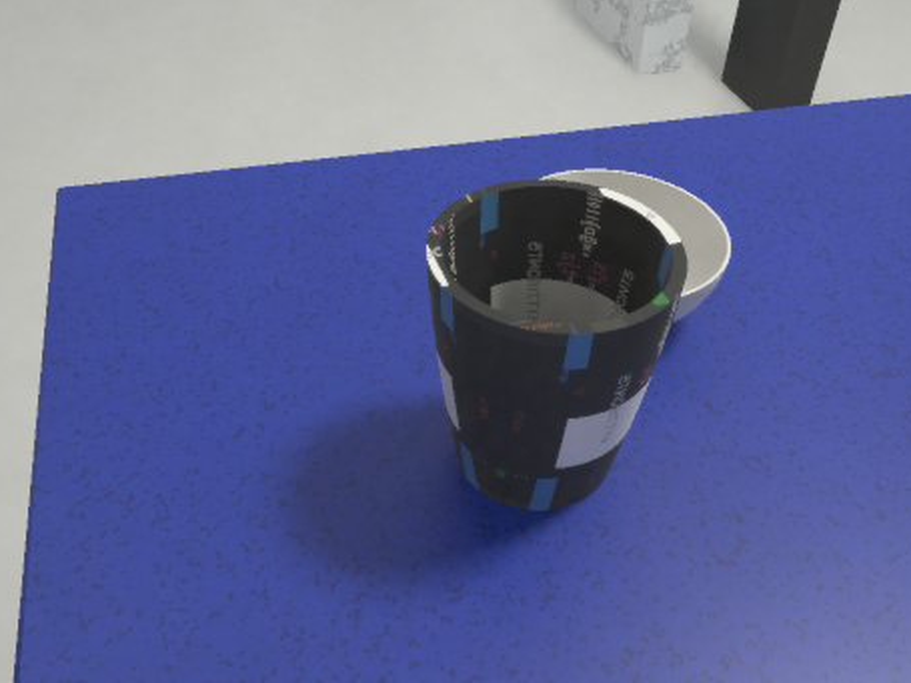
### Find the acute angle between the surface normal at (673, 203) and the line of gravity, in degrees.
~77°.

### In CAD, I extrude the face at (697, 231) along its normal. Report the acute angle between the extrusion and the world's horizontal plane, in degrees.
~20°.

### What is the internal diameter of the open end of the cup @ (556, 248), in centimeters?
~6.2 centimetres.

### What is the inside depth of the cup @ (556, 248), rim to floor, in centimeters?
~7.5 centimetres.

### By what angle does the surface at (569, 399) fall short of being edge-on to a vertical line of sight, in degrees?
~6°.

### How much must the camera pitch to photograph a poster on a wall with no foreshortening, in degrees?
~42°.

